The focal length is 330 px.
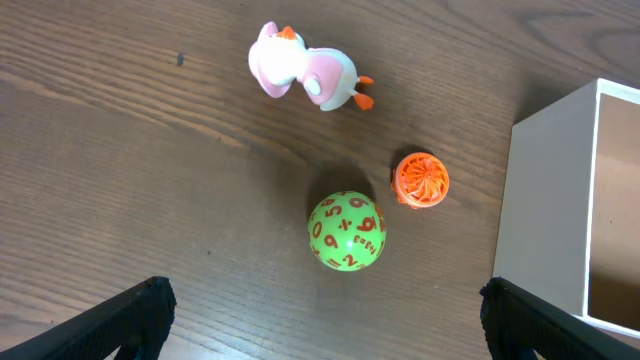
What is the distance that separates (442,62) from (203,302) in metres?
0.348

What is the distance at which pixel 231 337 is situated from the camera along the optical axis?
0.279 meters

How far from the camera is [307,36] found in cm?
35.1

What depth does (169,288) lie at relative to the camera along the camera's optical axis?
0.098 meters

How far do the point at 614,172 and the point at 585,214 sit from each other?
0.571 feet

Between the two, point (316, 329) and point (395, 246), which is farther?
point (395, 246)

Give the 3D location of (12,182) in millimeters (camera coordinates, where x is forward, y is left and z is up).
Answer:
(286, 276, -2)

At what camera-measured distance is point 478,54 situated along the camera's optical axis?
37.1cm

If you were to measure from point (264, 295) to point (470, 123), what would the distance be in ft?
0.903

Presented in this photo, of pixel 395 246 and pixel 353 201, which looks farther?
pixel 395 246

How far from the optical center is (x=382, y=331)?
294 mm

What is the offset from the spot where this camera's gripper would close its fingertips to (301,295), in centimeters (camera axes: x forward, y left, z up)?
(19.8, 1.8, -7.0)

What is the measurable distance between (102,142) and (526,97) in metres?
0.447

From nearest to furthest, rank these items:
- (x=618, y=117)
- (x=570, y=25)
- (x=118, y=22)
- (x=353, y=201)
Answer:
(x=353, y=201), (x=618, y=117), (x=118, y=22), (x=570, y=25)

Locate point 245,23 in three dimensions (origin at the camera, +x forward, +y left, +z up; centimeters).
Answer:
(34.7, 8.2, 16.8)

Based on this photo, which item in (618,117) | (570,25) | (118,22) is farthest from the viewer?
(570,25)

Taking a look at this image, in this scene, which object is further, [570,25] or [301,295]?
[570,25]

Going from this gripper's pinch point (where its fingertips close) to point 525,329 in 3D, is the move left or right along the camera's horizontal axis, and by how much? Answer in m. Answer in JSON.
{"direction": "right", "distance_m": 0.046}

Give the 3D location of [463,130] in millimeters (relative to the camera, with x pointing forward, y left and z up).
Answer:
(348, -152, 54)

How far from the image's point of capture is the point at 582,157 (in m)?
0.252

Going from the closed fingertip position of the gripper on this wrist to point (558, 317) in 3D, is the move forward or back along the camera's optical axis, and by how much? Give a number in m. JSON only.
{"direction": "back", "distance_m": 0.026}

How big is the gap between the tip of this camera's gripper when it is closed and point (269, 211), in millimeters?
217

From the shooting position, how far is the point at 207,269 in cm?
28.9

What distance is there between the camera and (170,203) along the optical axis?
298mm

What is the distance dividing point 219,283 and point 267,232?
0.061 m

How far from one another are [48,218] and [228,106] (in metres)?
0.187

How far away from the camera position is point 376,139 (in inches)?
13.15
